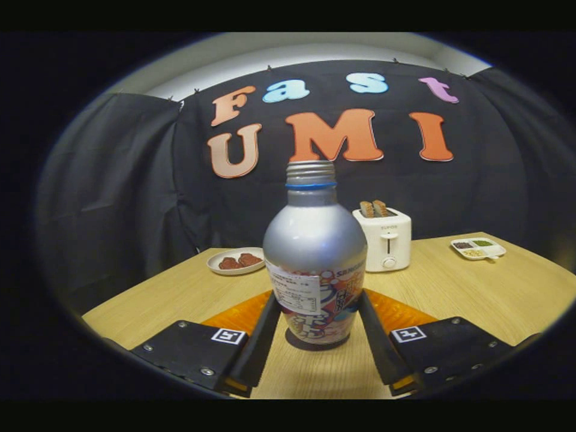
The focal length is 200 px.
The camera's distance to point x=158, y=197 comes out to 84.9 cm.
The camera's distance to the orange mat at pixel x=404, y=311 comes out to 8.7 cm.
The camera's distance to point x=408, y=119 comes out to 54.3 cm.
